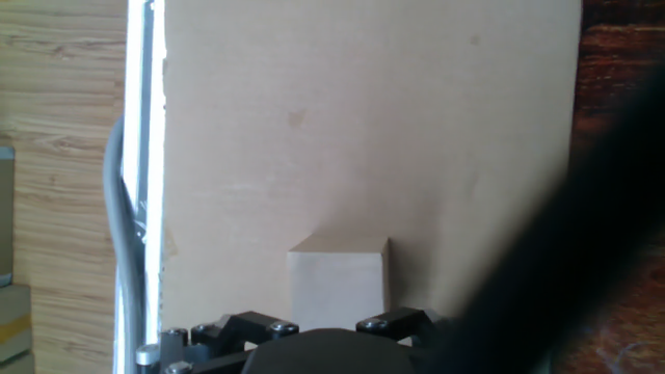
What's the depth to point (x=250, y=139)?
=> 13.7 inches
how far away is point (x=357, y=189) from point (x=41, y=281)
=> 57.8 inches
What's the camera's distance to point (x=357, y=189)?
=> 13.3 inches
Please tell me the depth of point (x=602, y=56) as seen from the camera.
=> 12.2 inches
